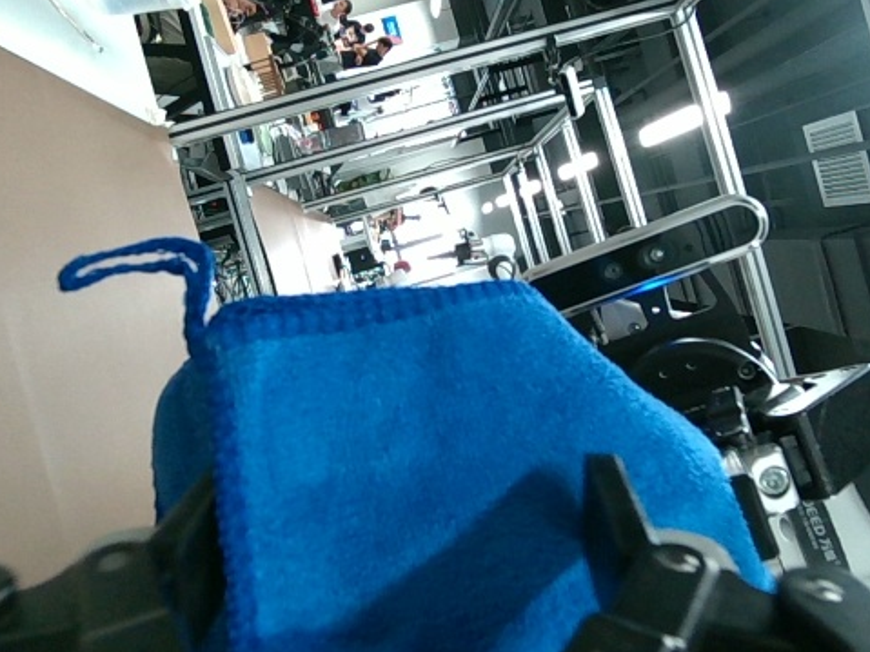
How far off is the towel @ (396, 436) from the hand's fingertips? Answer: 0.023 m.
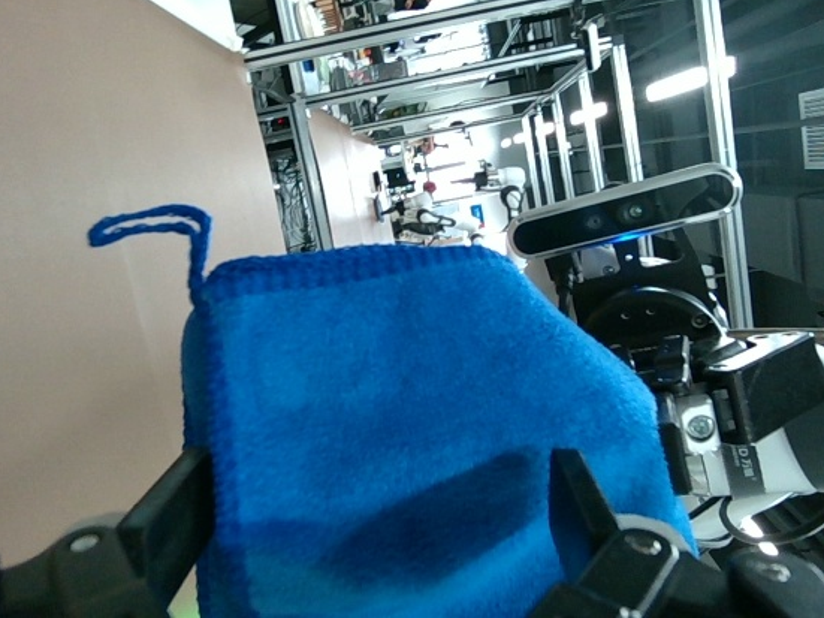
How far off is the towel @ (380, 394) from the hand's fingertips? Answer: 0.025 m.
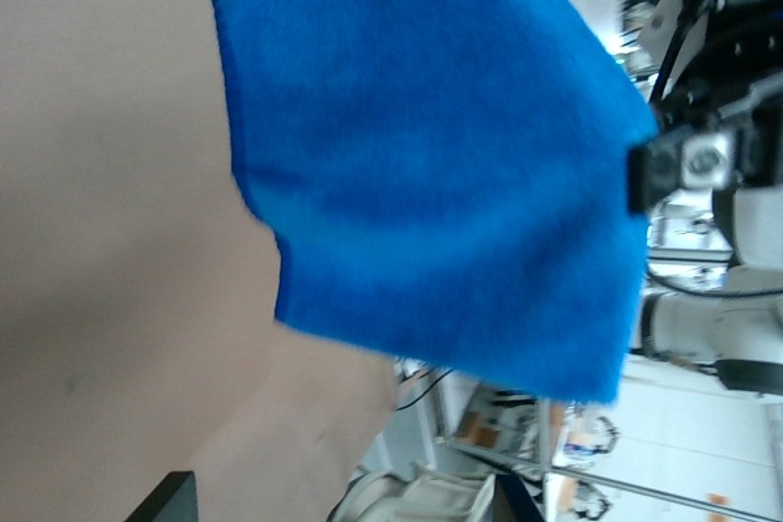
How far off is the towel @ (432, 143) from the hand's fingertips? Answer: 0.119 m.
